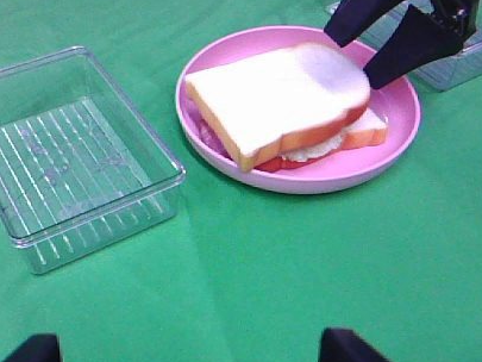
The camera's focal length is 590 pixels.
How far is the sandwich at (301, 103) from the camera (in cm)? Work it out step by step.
Physical size ≈ 14.2 cm
Edge pixels: (210, 129), (370, 85)
Size in pixels = √((370 − 210)² + (129 − 85)²) = 166 px
Depth = focal length × physical size / size in pixels = 590 × 14.2 / 166 = 50.5 cm
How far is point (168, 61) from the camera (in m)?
0.599
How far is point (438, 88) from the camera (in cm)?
56.8
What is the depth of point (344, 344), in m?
0.108
